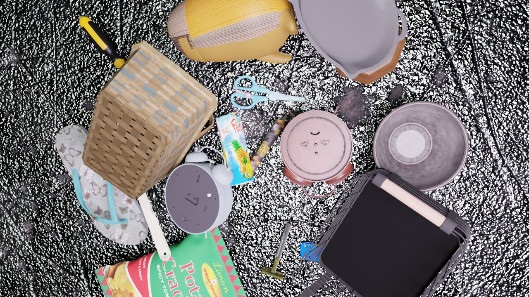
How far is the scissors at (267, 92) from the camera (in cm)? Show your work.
Edges: (239, 76), (304, 102)
Real size parallel to the image plane ≈ 12.6 cm
Size in pixels = √((304 - 239)² + (102 - 76)²) = 70 px
Focal length ≈ 380 px
Distance from the camera = focal length · real size / size in pixels = 380 · 12.6 / 70 = 68.4 cm
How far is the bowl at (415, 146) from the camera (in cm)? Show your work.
Edges: (372, 146), (469, 146)
Real size parallel to the image plane ≈ 16.0 cm
Size in pixels = 469 - 372 = 97 px
Distance from the camera = focal length · real size / size in pixels = 380 · 16.0 / 97 = 62.7 cm
